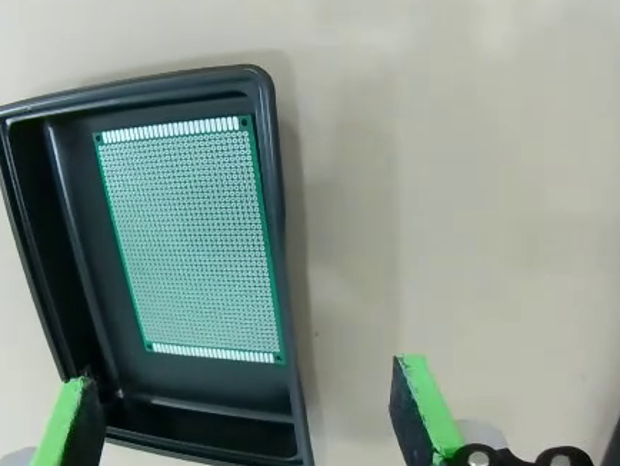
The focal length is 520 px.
farther from camera: point <480, 33> or point <416, 306>? -> point <416, 306>
Point <457, 246> is how far from the camera? -> approx. 20 cm
i need the depth for the board near <192, 240> -> approx. 23 cm
Camera distance of point <456, 388>? -> approx. 23 cm
I'm wondering how far point <146, 213> is from point <457, 246>. -> approx. 14 cm
Check whether the distance from the camera to point <239, 76> exceeds 20 cm. (Y/N) -> N
